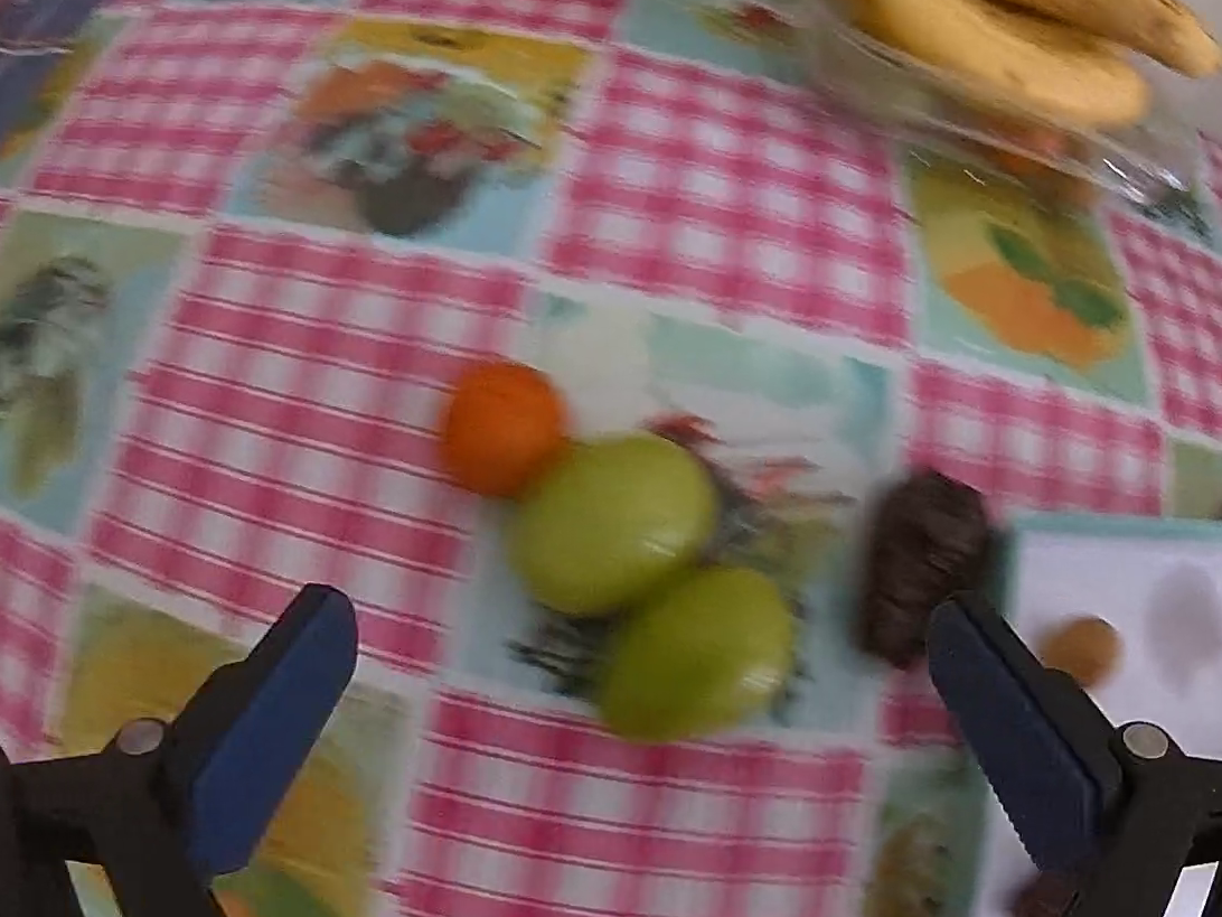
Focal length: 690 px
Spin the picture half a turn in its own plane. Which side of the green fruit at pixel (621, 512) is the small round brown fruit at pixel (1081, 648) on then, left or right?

Left.

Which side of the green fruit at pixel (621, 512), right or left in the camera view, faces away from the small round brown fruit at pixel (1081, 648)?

Left.

